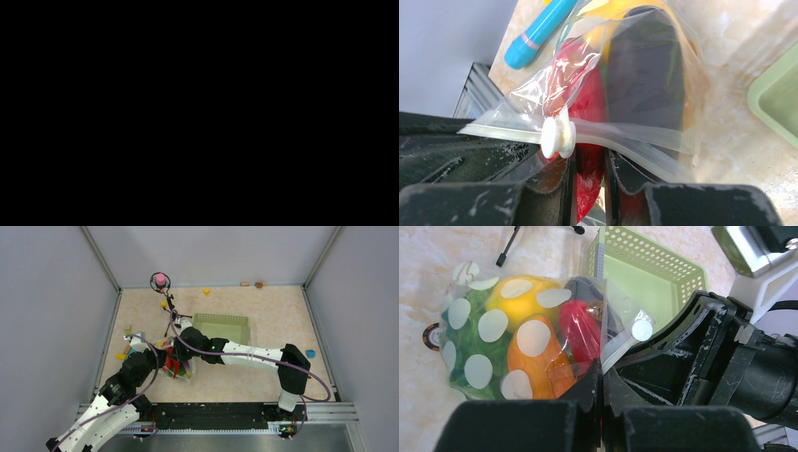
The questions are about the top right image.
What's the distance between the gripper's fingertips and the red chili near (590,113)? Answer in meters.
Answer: 0.042
